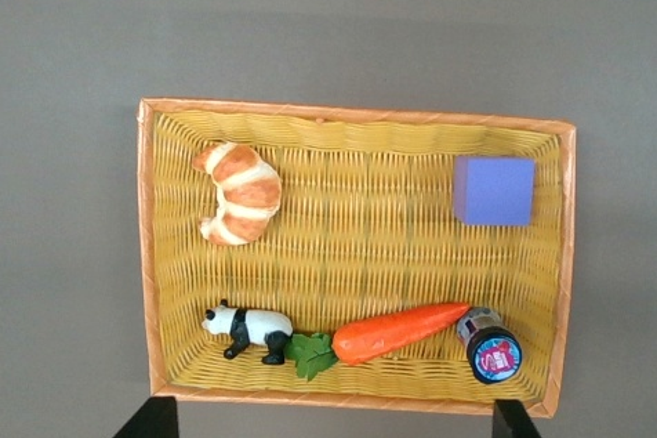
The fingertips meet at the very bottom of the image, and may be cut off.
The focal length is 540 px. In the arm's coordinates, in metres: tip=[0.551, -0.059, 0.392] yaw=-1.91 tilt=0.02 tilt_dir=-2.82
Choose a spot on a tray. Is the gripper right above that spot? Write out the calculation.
Tray: pixel (366, 239)
Going straight down, the gripper lands at: (353, 248)
Gap right in the picture ≈ 0.014 m
Gap up in the picture ≈ 0.009 m
Picture right, in the arm's axes = (cos(yaw), sin(yaw)) = (cos(-1.91), sin(-1.91)) = (-0.333, -0.943)
Picture up, in the arm's axes = (-sin(yaw), cos(yaw)) = (0.943, -0.333)
Move = gap right × picture right + gap up × picture up = 0.014 × (-0.333, -0.943) + 0.009 × (0.943, -0.333) = (0.004, -0.016) m
Goal = tip + move = (0.551, -0.059) + (0.004, -0.016) = (0.555, -0.075) m
Distance to move = √(0.004² + (-0.016)²) = 0.016 m
Lined up (within 0.02 m)? 0.016 < 0.02, so yes
